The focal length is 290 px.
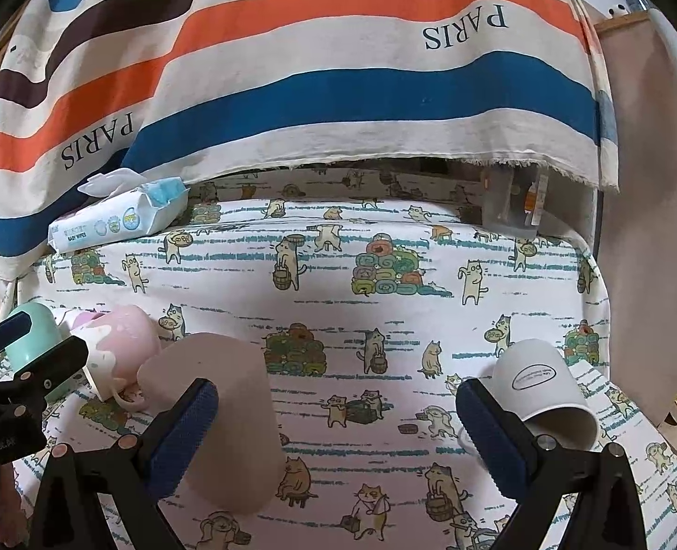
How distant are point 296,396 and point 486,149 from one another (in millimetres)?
306

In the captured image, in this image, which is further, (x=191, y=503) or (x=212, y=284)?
(x=212, y=284)

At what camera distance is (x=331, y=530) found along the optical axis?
0.123m

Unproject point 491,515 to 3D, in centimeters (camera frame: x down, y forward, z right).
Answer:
(15.8, 11.9, 10.4)

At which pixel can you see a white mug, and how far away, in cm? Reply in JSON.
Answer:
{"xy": [544, 389], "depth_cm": 14.5}

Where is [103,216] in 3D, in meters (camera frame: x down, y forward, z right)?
(-0.077, 0.250, -0.277)

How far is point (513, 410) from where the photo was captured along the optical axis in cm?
15.0

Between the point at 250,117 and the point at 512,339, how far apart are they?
0.415m

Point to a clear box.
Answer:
(511, 201)

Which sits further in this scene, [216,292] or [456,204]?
[456,204]

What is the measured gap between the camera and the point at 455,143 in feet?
0.910

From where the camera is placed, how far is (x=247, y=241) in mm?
276

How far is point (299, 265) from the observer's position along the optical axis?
0.282 m

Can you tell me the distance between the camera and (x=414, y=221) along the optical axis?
1.102 feet

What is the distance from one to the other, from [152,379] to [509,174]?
352 millimetres

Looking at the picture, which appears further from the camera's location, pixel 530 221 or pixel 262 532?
pixel 530 221

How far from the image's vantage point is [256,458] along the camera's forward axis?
0.135 m

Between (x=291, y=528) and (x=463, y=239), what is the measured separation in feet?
0.970

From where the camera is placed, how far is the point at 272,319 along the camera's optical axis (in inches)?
11.68
